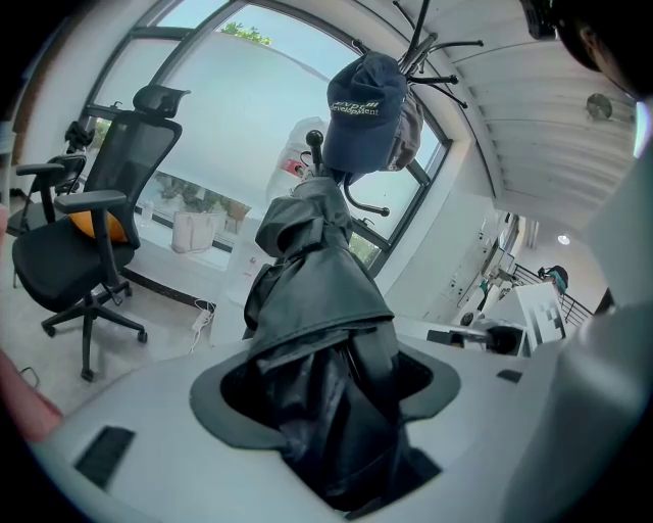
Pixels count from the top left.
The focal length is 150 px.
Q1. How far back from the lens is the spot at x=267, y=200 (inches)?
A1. Approx. 24.7 in

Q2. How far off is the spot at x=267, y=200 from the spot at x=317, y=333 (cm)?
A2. Approx. 68.3 cm

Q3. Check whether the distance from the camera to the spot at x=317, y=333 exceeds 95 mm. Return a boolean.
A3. False

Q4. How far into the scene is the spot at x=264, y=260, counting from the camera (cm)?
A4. Approx. 62.3 cm

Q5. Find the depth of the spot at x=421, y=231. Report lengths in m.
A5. Approx. 1.313 m

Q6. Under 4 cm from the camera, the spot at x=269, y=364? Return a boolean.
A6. False

